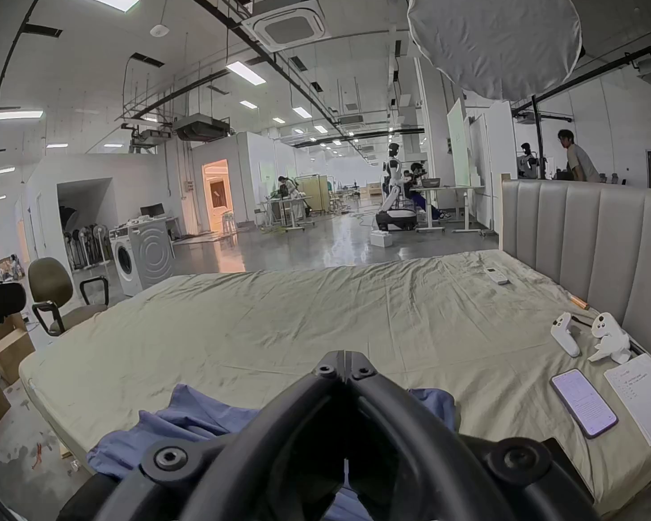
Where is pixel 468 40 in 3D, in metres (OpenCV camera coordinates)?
(0.643, -1.016, 0.733)

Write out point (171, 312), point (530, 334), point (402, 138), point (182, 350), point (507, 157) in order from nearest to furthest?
point (530, 334) < point (182, 350) < point (171, 312) < point (507, 157) < point (402, 138)

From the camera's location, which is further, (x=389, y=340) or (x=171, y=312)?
(x=171, y=312)

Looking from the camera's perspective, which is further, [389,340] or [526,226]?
[526,226]

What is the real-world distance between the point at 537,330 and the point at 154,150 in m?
9.395

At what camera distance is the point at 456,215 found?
4574 millimetres

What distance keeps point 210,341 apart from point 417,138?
774.1 centimetres

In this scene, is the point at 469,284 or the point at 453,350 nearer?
the point at 453,350

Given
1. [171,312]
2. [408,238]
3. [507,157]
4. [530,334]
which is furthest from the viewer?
[408,238]

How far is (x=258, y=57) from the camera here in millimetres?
3819

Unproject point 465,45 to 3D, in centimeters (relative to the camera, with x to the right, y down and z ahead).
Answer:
(63.9, -101.0, 77.0)

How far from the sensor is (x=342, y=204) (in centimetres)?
744.8

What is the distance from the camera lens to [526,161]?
369.3 cm

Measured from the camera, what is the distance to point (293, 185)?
6752mm

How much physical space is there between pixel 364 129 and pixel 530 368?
836.9cm

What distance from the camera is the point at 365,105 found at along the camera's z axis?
284.86 inches

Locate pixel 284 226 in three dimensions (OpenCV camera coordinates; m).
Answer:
(-1.061, -0.874, 6.411)

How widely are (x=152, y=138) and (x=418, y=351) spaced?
8650 millimetres

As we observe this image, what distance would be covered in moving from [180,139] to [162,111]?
1.306 metres

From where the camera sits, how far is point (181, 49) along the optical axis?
4189mm

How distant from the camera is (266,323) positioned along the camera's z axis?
771 mm

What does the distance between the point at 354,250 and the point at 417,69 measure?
5044 millimetres

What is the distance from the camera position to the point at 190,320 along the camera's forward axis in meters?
0.833
